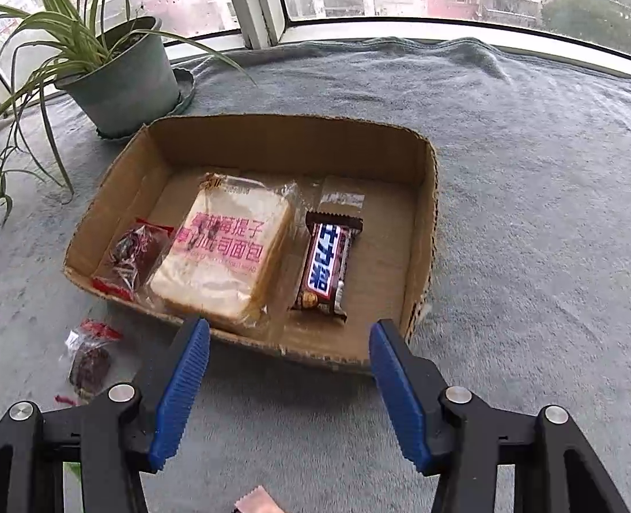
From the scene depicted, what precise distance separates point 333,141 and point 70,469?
35.3 centimetres

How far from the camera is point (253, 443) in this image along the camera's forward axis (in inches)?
8.29

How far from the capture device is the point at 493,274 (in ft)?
0.802

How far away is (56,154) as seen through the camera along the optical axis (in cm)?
28.6

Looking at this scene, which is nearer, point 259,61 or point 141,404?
point 141,404

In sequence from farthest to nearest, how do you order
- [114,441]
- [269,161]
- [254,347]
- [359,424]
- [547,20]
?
1. [547,20]
2. [269,161]
3. [359,424]
4. [254,347]
5. [114,441]

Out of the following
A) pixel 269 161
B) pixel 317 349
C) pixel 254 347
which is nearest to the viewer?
pixel 254 347

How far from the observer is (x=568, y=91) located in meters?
0.333

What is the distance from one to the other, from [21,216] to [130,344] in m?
0.301

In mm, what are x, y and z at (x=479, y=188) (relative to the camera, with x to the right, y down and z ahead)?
(144, -57, 283)

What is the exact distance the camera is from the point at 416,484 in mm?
184

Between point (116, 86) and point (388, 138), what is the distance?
29.5cm

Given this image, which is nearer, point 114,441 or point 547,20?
point 114,441

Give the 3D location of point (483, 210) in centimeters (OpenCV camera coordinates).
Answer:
(14.1, -3.6, 27.2)

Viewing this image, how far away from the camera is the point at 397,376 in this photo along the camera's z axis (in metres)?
0.087

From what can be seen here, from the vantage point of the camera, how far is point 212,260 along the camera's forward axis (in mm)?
237

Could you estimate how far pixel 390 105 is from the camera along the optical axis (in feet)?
1.142

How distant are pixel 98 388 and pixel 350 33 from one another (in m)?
0.504

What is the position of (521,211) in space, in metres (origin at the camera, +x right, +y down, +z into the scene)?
(0.177, -0.035, 0.266)

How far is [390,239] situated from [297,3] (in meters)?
0.380

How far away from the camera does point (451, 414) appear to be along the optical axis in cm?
7.1

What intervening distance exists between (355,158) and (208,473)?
261 millimetres

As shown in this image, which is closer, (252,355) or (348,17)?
(252,355)
